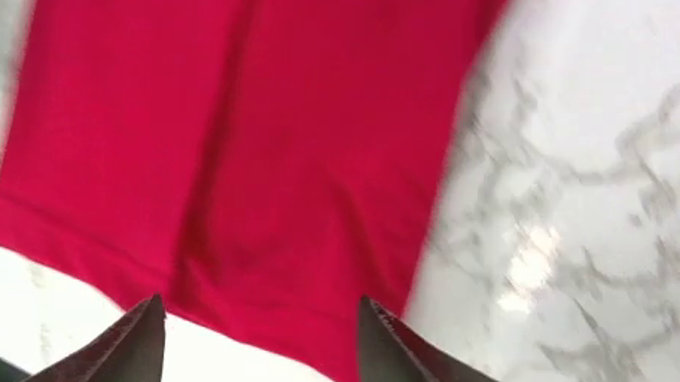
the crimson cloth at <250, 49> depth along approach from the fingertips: 12.6cm
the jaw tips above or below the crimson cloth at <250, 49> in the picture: below
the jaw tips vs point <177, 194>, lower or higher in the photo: lower
